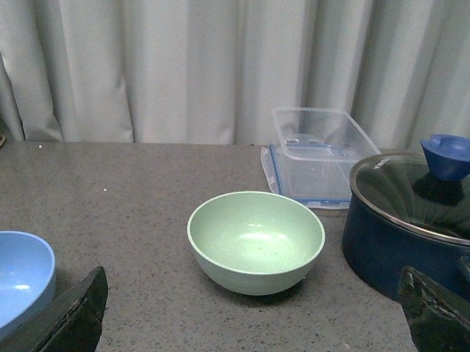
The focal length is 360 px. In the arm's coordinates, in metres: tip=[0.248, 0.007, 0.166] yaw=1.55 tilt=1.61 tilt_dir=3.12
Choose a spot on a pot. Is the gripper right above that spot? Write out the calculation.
Pot: pixel (459, 249)
Going straight down, the gripper lands: below the image
Gap right in the image ≈ 0.190 m
Gap up in the image ≈ 0.159 m
Image right, in the arm's axes = (cos(yaw), sin(yaw)) = (cos(1.55), sin(1.55)) = (0.021, 1.000)
Image up, in the arm's axes = (-sin(yaw), cos(yaw)) = (-1.000, 0.021)
Move = gap right × image right + gap up × image up = 0.190 × (0.021, 1.000) + 0.159 × (-1.000, 0.021) = (-0.155, 0.193) m
Target = tip + move = (0.248, 0.007) + (-0.155, 0.193) = (0.093, 0.200) m
Length of the move = √((-0.155)² + 0.193²) = 0.248 m
Lined up (within 0.02 m)? 0.248 ≥ 0.02, so no
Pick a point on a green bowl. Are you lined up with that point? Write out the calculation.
Green bowl: pixel (257, 241)
Going straight down, the gripper lands: below the image
Gap right in the image ≈ 0.034 m
Gap up in the image ≈ 0.266 m
Image right, in the arm's axes = (cos(yaw), sin(yaw)) = (cos(1.55), sin(1.55)) = (0.021, 1.000)
Image up, in the arm's axes = (-sin(yaw), cos(yaw)) = (-1.000, 0.021)
Move = gap right × image right + gap up × image up = 0.034 × (0.021, 1.000) + 0.266 × (-1.000, 0.021) = (-0.265, 0.040) m
Target = tip + move = (0.248, 0.007) + (-0.265, 0.040) = (-0.017, 0.047) m
Length of the move = √((-0.265)² + 0.040²) = 0.268 m
Lined up (within 0.02 m)? 0.268 ≥ 0.02, so no
